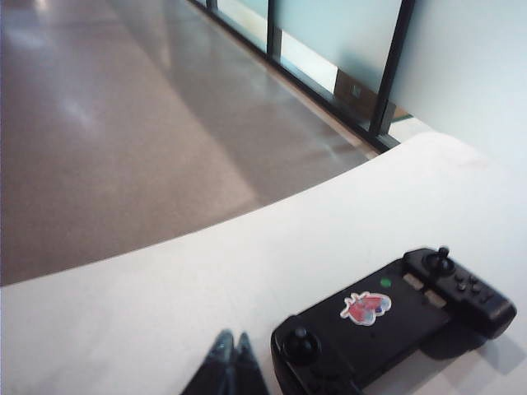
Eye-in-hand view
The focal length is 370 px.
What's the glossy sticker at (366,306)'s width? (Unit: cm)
roughly 3.6 centimeters
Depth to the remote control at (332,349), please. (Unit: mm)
About 312 millimeters from the camera.
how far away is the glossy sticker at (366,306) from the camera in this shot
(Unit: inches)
Depth: 14.0 inches.
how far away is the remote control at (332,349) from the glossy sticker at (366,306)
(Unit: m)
That's roughly 0.063 meters.
